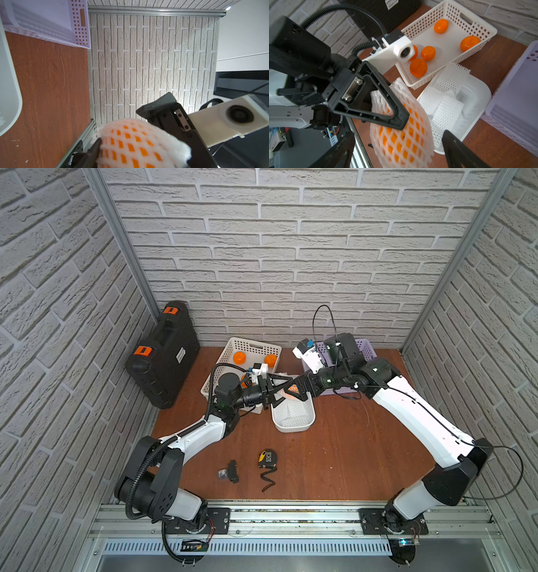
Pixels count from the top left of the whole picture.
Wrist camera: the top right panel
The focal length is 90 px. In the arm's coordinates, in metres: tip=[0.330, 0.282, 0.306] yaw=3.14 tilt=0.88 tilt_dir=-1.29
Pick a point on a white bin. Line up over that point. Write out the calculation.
White bin: at (484, 89)
Going straight down, the gripper lands at: (399, 136)
Gap right in the picture: about 0.189 m
Gap up in the picture: about 0.096 m
Picture right, in the arm's axes = (cos(yaw), sin(yaw)) = (cos(3.14), sin(3.14)) = (-1.000, 0.002)
Picture up, in the arm's axes = (-sin(yaw), cos(yaw)) = (-0.002, -1.000)
Move = gap right * picture right + gap up * picture up = 0.189 * (-1.000, 0.002) + 0.096 * (-0.002, -1.000) = (-0.189, -0.096) m
New position = tip + move = (0.330, 0.282) + (-0.189, -0.096) = (0.141, 0.186) m
Length of the move = sqrt((-0.189)^2 + (-0.096)^2) = 0.212 m
Lined up before the move (within 0.02 m)? 0.212 >= 0.02, so no
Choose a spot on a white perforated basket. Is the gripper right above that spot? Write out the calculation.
White perforated basket: at (487, 28)
Going straight down, the gripper lands at: (399, 136)
Gap right in the picture: about 0.240 m
Gap up in the picture: about 0.286 m
Picture right, in the arm's axes = (cos(yaw), sin(yaw)) = (cos(3.14), sin(3.14)) = (-1.000, 0.002)
Picture up, in the arm's axes = (-sin(yaw), cos(yaw)) = (-0.002, -1.000)
Move = gap right * picture right + gap up * picture up = 0.240 * (-1.000, 0.002) + 0.286 * (-0.002, -1.000) = (-0.241, -0.286) m
New position = tip + move = (0.330, 0.282) + (-0.241, -0.286) = (0.089, -0.004) m
Length of the move = sqrt((-0.241)^2 + (-0.286)^2) = 0.374 m
Lined up (within 0.02 m)? 0.374 >= 0.02, so no
